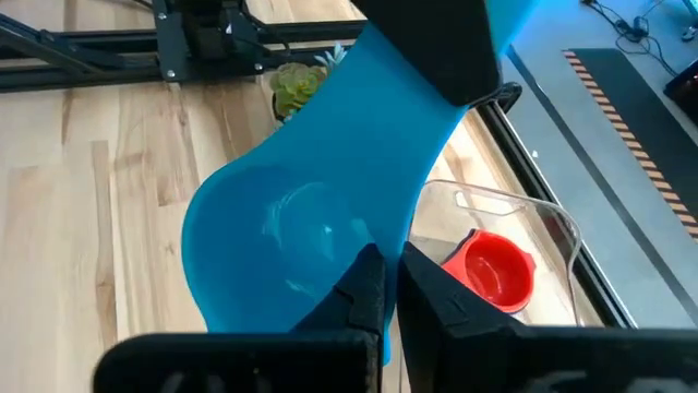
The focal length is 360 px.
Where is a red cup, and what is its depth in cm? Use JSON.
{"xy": [491, 265], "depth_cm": 38.4}
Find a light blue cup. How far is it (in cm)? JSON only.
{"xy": [295, 194], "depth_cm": 12.4}
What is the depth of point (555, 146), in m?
1.81
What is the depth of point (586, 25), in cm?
244.0
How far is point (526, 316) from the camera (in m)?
0.40
